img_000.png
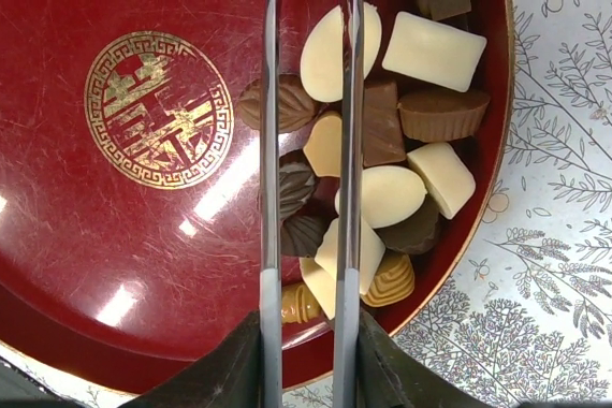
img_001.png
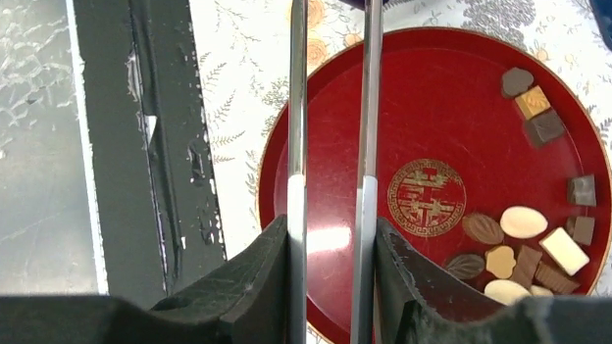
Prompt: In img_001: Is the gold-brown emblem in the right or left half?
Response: Right

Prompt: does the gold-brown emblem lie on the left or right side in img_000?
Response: Left

